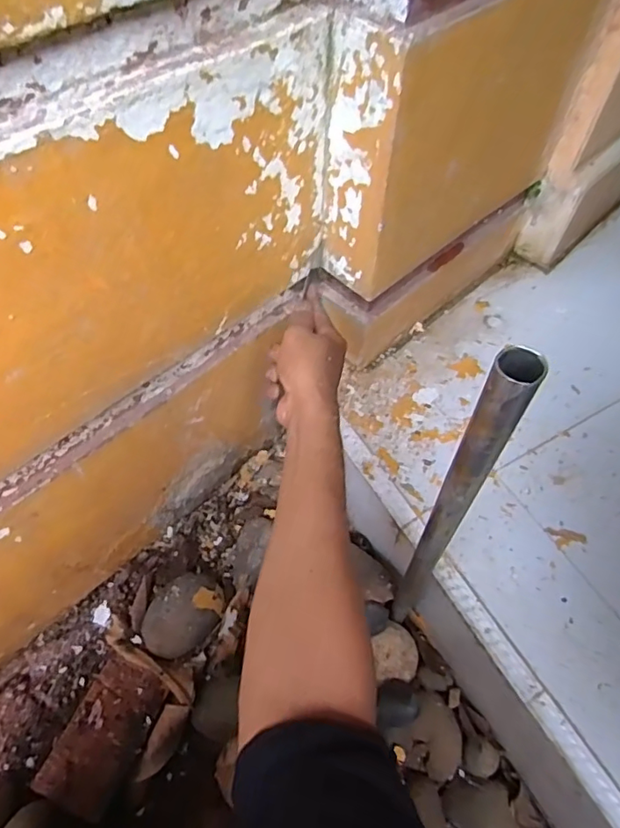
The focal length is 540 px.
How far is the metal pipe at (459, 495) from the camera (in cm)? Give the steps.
Edge pixels: (539, 353), (392, 616)
Actual size ~ 21.9 cm
Apparent size = sqrt((539 - 392)**2 + (616 - 353)**2) = 301 px
Depth = focal length * actual size / apparent size = 540 * 21.9 / 301 = 39.3 cm
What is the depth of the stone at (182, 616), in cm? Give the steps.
Edge pixels: (208, 577), (153, 655)
Actual size ~ 12.0 cm
Apparent size = sqrt((208 - 153)**2 + (655 - 577)**2) = 95 px
Depth = focal length * actual size / apparent size = 540 * 12.0 / 95 = 68.2 cm
